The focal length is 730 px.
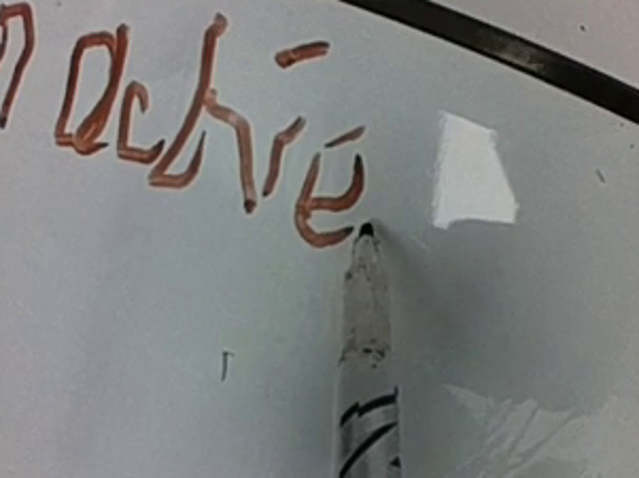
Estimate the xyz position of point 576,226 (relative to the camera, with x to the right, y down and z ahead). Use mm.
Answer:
(47, -3, 128)

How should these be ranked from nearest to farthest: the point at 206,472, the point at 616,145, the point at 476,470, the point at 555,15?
the point at 616,145, the point at 476,470, the point at 206,472, the point at 555,15

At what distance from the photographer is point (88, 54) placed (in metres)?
0.154

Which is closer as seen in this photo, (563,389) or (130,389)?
(563,389)

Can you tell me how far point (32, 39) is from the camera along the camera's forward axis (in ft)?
0.519

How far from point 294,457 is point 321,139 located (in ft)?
0.232

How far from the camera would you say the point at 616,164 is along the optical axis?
0.404 feet

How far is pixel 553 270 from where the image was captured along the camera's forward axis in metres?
0.131

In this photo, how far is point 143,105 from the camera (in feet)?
0.500

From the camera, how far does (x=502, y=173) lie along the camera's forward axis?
131mm

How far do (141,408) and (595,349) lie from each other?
0.347ft

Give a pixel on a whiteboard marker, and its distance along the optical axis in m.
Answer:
[364, 459], 0.100 m

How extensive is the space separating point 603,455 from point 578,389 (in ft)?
0.052

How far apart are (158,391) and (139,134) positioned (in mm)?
60

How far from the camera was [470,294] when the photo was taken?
0.451 ft

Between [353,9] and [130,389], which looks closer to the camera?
[353,9]

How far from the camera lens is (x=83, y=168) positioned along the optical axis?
0.161m

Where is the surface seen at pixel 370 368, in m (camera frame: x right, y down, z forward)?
(0.008, 0.020, 0.113)
